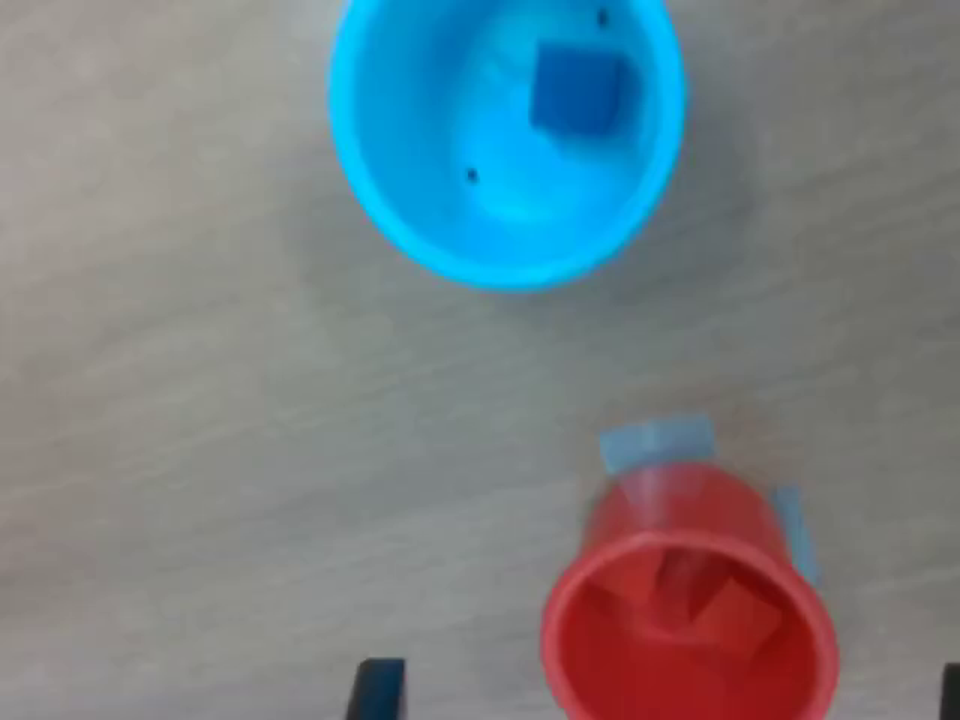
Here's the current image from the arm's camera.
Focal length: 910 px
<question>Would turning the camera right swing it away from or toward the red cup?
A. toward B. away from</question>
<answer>A. toward</answer>
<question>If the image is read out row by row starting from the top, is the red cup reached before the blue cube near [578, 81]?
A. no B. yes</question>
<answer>A. no</answer>
